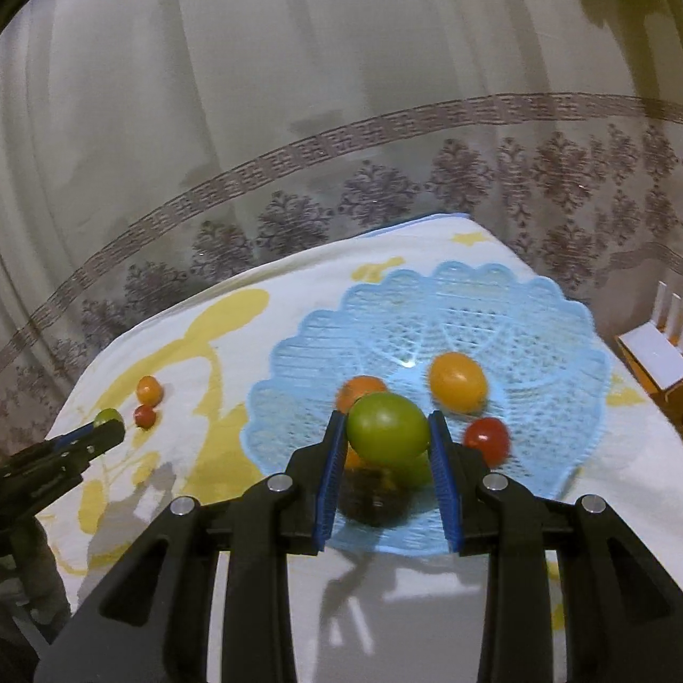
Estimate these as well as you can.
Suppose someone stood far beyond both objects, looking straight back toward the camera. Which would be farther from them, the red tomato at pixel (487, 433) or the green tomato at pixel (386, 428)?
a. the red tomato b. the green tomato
b
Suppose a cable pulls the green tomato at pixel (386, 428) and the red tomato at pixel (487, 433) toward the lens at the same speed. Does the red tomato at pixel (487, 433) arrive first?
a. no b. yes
a
